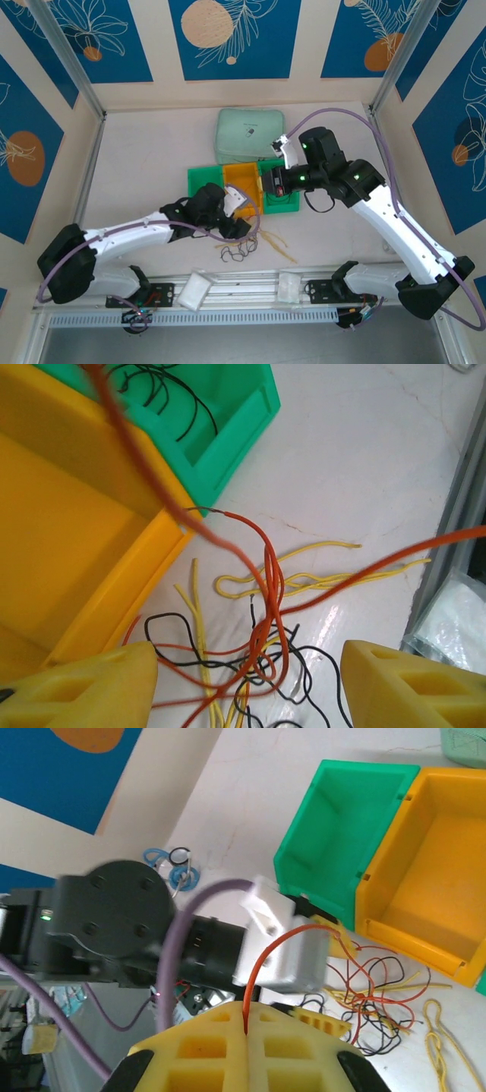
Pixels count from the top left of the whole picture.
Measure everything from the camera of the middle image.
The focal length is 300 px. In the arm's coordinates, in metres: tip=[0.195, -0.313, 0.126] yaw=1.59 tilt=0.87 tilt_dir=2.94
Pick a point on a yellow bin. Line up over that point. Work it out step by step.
Yellow bin: pixel (114, 590)
Going straight down, the gripper lands at: (205, 663)
Gap right in the image ≈ -0.053 m
Gap up in the image ≈ 0.033 m
Image right, in the arm's axes = (cos(yaw), sin(yaw)) = (cos(1.59), sin(1.59)) = (-0.019, 1.000)
Image up, in the arm's axes = (-sin(yaw), cos(yaw)) = (-1.000, -0.019)
Move = gap right · image right + gap up · image up = -0.053 · (-0.019, 1.000) + 0.033 · (-1.000, -0.019) = (-0.032, -0.054) m
New position = tip + move = (0.195, -0.313) + (-0.032, -0.054) = (0.163, -0.367) m
Length of the move = √((-0.032)² + (-0.054)²) = 0.063 m
Lined up to begin with (within 0.02 m)? 0.063 ≥ 0.02, so no
